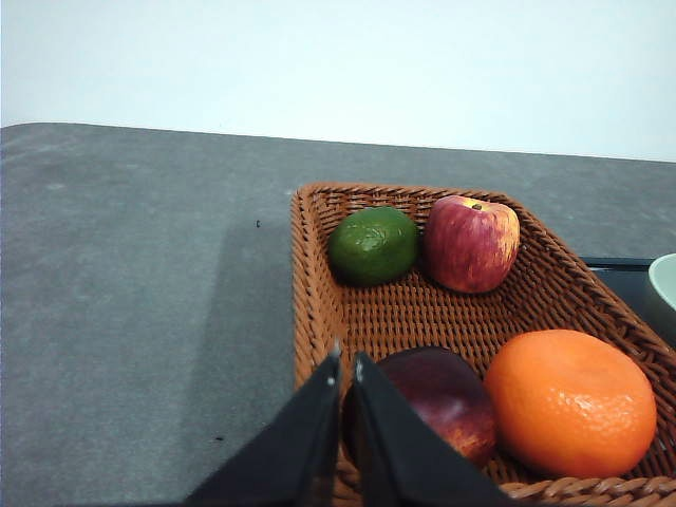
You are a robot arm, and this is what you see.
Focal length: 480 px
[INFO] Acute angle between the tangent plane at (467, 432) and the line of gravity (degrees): 45
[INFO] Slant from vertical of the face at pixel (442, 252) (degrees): 3
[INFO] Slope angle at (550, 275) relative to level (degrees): 65
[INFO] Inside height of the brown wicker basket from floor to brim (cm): 5.5
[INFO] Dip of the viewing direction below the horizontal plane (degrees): 30
